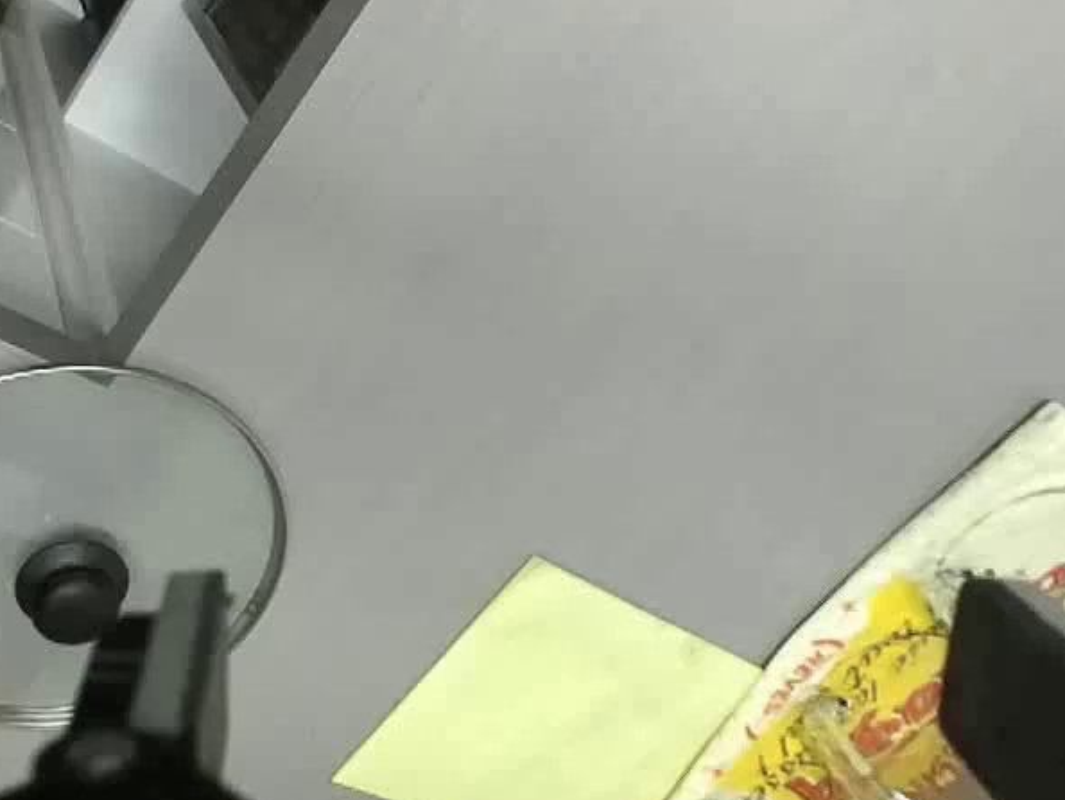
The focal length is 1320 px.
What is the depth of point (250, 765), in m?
0.862
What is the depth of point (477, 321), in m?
0.705
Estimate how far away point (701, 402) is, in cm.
77.9
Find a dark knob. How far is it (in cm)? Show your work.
Position in the image: (72, 582)
Edge pixels: (36, 625), (112, 549)
Apparent size = sqrt((112 - 36)^2 + (625 - 549)^2) = 107 px
Actual size: about 5.7 cm
Depth = focal length * actual size / apparent size = 1320 * 5.7 / 107 = 70.3 cm
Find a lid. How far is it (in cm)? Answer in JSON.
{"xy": [72, 483], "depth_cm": 69.7}
